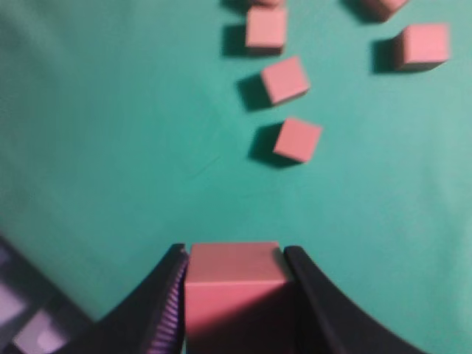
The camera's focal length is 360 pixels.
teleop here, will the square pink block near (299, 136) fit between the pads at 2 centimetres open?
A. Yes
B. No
B

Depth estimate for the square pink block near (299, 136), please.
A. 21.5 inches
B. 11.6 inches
B

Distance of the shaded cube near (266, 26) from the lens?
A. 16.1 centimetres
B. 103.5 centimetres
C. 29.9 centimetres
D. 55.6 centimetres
C

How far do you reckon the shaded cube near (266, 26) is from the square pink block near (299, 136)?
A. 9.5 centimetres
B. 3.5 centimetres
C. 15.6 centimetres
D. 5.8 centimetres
A

